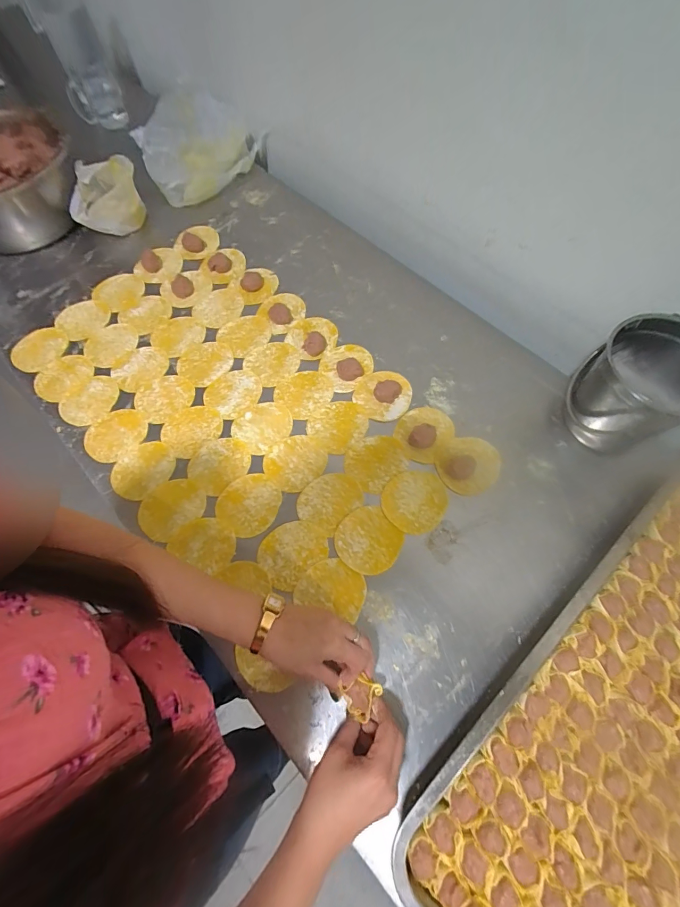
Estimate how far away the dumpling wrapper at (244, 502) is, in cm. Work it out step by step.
Endpoints: (271, 482), (228, 528)
Physical span ≈ 8.4 cm
Apparent span = √((271 - 228)² + (528 - 482)²) = 63 px
Focal length ≈ 380 px
Depth = focal length × physical span / apparent span = 380 × 8.4 / 63 = 50.7 cm
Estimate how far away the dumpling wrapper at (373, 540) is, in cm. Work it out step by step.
Endpoints: (345, 517), (391, 567)
Physical span ≈ 8.6 cm
Apparent span = √((391 - 345)² + (567 - 517)²) = 68 px
Depth = focal length × physical span / apparent span = 380 × 8.6 / 68 = 48.1 cm
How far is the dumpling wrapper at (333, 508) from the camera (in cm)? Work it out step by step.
Endpoints: (350, 476), (306, 523)
Physical span ≈ 8.3 cm
Apparent span = √((350 - 306)² + (523 - 476)²) = 64 px
Depth = focal length × physical span / apparent span = 380 × 8.3 / 64 = 49.3 cm
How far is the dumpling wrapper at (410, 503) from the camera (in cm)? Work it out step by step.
Endpoints: (380, 501), (448, 501)
Physical span ≈ 8.9 cm
Apparent span = 448 - 380 = 68 px
Depth = focal length × physical span / apparent span = 380 × 8.9 / 68 = 49.7 cm
